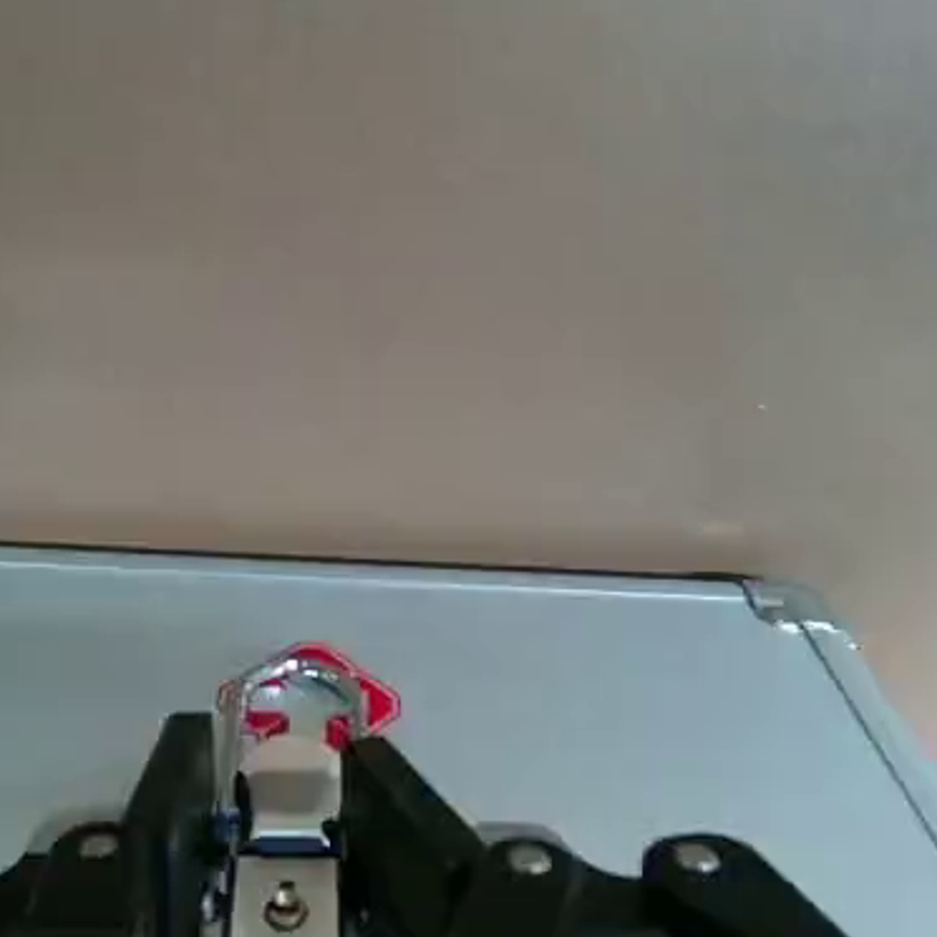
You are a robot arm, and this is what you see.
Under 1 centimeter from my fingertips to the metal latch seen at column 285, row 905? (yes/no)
no
